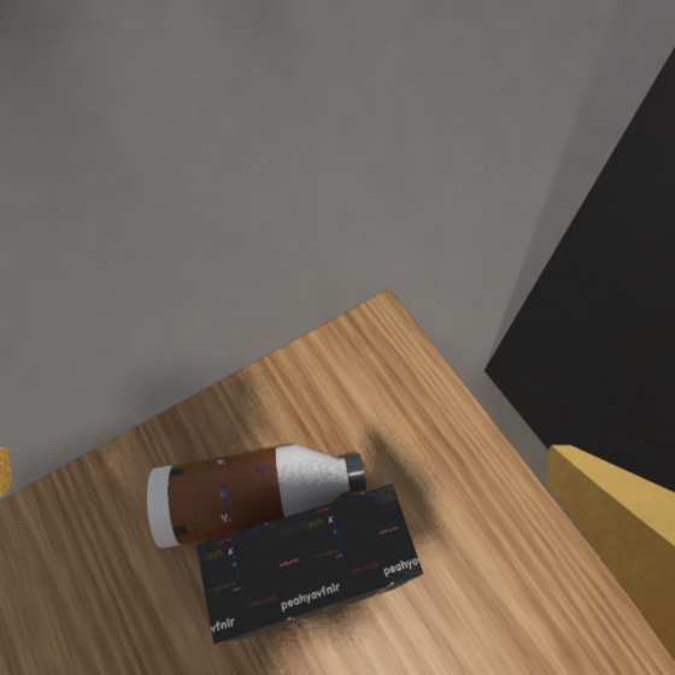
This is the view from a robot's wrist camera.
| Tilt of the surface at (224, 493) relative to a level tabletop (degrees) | 9 |
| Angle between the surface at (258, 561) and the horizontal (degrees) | 0 |
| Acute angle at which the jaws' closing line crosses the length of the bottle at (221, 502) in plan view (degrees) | 10 |
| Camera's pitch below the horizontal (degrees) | 63 |
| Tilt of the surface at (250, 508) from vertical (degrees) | 54 |
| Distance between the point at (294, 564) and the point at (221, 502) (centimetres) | 13 |
